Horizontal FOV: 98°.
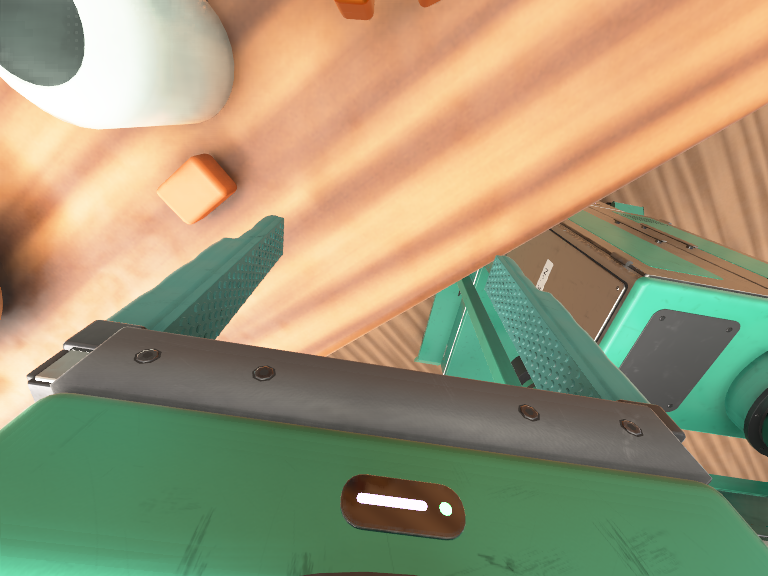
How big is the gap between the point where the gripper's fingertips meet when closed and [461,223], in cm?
6.0

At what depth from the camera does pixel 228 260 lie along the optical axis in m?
0.137

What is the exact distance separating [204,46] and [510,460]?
0.208 metres

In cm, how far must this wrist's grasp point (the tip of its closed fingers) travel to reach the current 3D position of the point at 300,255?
7.3

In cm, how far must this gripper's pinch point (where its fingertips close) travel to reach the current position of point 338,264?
5.3

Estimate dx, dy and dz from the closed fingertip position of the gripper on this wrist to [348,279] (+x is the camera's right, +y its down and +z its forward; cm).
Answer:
(-3.0, 1.4, 4.4)

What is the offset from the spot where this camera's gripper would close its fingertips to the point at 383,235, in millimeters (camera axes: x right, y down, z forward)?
(-3, -16, 28)

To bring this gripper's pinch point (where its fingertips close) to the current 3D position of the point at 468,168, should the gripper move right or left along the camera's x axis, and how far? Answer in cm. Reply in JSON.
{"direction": "right", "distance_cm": 5.1}

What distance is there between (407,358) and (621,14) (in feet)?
4.290

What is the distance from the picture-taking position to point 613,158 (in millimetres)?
207

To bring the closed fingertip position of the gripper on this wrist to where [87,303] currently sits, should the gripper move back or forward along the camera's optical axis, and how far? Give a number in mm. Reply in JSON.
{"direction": "forward", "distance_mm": 61}

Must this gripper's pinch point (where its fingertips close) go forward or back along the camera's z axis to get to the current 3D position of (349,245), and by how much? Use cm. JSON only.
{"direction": "forward", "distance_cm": 3.2}

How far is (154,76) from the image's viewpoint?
133 mm

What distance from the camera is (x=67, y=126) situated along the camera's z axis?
208 mm

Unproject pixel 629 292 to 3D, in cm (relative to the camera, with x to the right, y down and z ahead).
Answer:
(28.3, 0.5, 38.6)

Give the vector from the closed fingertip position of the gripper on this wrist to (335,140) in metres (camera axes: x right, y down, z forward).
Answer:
(-0.033, -0.070, 0.000)

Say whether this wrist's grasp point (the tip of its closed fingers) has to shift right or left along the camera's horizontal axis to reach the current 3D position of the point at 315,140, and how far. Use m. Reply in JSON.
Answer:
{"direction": "left", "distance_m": 0.045}

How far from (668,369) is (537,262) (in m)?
0.254

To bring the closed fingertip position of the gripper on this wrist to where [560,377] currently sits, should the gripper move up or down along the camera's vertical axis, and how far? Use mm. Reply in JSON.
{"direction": "down", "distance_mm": 53}

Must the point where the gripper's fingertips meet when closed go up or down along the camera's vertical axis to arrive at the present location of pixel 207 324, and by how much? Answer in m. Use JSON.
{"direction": "down", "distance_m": 0.034}
